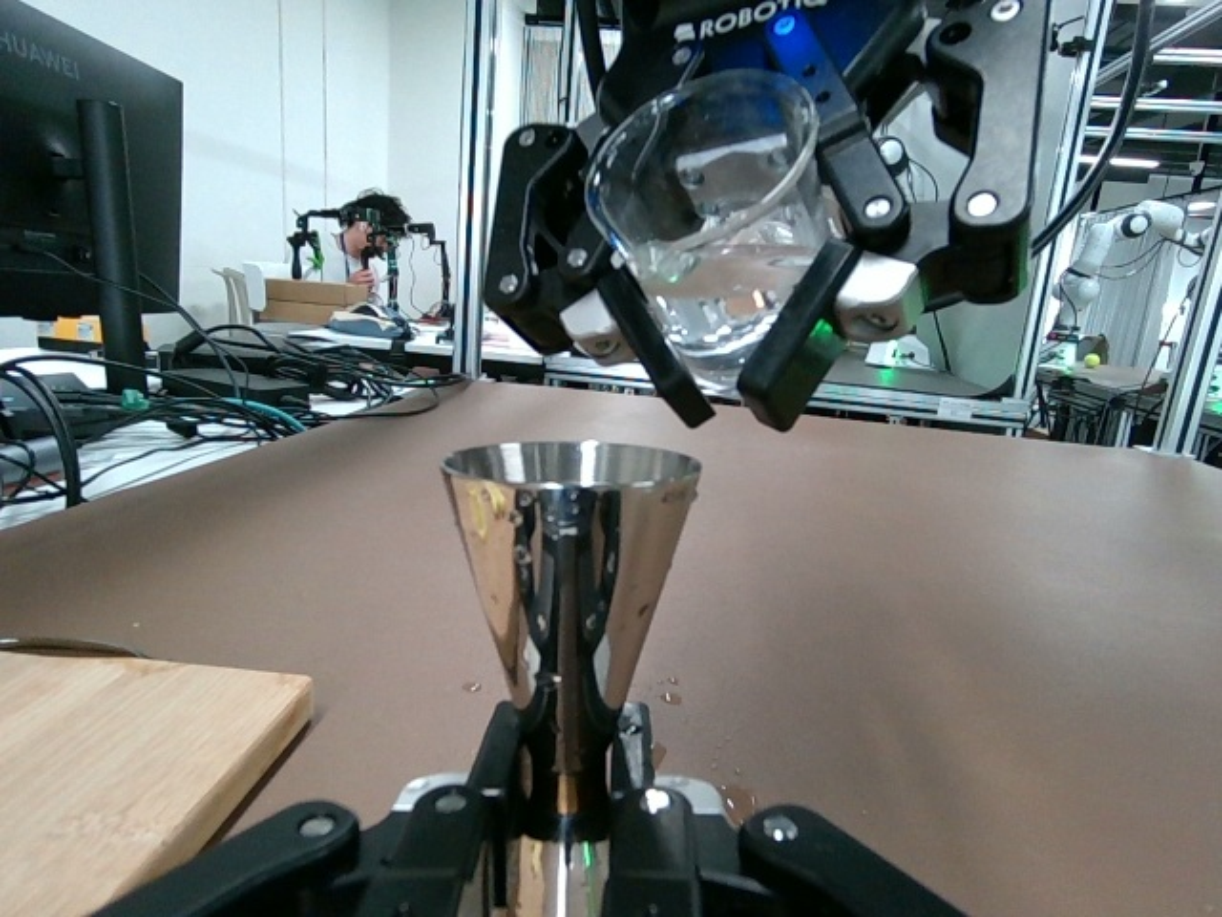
With equal real widths, which would appear wider in the image: the jigger located at (569, 526) or the cup located at (701, 186)?
(A) the jigger (B) the cup
A
Making a collage where they overlap and the real depth order is kept, which of the jigger located at (569, 526) or the cup located at (701, 186) goes behind?
(A) the cup (B) the jigger
A
